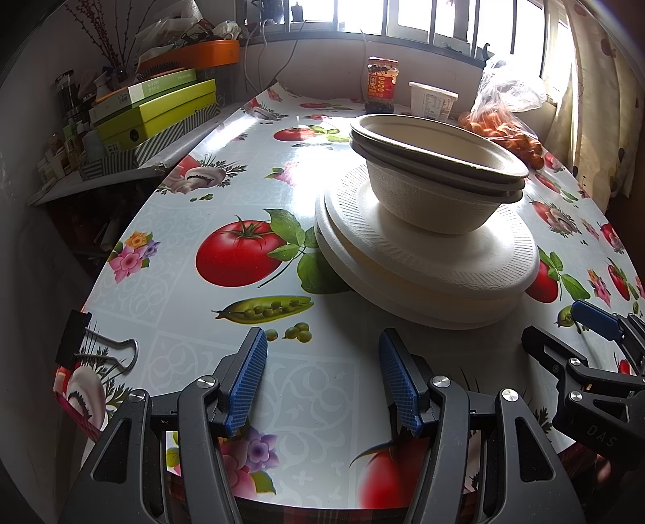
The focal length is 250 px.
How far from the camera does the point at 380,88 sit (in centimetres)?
40.1

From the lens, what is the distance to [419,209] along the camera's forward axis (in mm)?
138

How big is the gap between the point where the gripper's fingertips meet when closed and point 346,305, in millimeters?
24

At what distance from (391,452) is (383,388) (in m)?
0.034

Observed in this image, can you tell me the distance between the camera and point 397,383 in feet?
0.291

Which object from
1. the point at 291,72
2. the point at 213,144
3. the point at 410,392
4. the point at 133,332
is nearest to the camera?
the point at 410,392

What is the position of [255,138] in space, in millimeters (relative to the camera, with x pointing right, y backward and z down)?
(-99, -328, -199)

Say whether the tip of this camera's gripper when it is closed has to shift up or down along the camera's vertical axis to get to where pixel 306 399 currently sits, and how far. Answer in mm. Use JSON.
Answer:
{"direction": "down", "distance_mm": 27}

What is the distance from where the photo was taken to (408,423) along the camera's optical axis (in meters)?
0.070

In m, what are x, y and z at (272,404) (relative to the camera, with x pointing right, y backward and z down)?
(-0.023, -0.105, 0.064)

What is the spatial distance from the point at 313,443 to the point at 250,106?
0.512 m

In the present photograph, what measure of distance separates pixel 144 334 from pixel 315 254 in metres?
0.128

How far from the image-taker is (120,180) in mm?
317

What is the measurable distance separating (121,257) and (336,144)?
29.2 cm

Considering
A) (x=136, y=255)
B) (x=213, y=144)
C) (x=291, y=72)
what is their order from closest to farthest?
(x=136, y=255) < (x=213, y=144) < (x=291, y=72)

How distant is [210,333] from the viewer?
0.129m

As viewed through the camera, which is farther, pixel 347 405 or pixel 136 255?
pixel 136 255

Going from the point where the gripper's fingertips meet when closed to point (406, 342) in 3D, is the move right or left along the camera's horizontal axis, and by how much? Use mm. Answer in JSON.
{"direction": "right", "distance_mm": 47}

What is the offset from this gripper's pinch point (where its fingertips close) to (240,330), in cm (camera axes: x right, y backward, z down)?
(-4.5, -0.1, -0.1)

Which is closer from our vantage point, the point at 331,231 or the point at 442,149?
the point at 331,231

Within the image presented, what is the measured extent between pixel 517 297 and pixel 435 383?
0.304ft

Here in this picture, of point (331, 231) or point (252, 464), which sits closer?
point (252, 464)

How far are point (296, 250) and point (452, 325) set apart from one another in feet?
0.368

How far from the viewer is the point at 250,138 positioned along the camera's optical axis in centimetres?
33.0

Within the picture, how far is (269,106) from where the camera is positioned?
0.442 m

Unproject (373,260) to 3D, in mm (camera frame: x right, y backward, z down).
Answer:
(27, -127, -5)

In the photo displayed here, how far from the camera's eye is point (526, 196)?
0.835 ft
